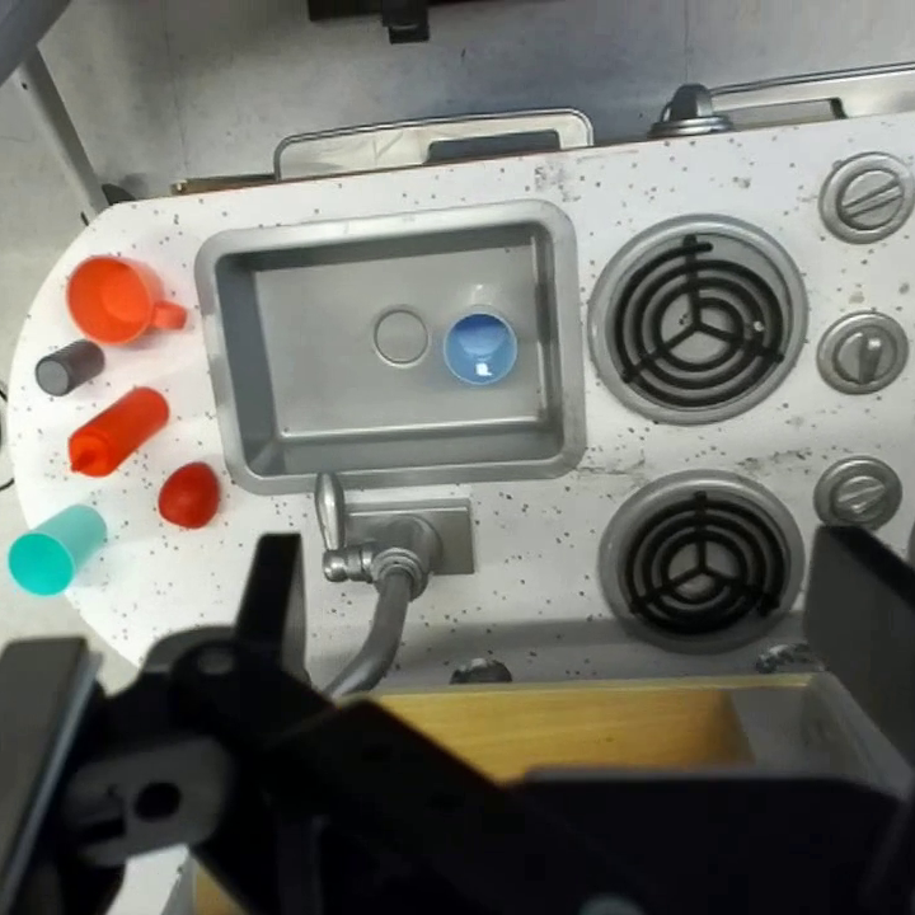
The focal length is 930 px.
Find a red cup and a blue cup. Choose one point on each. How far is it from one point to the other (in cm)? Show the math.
Red cup: pixel (111, 301), depth ≈ 60.2 cm
Blue cup: pixel (479, 346), depth ≈ 60.2 cm
Offset across the image ≈ 24.0 cm
Depth offset = 60.2 − 60.2 = 0.0 cm
Straight-line distance = √(offset across the image² + depth offset²) = √(24.0² + 0.0²) = 24.0 cm
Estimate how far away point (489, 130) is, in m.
0.68
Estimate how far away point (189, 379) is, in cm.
65.3
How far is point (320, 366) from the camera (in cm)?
67.5
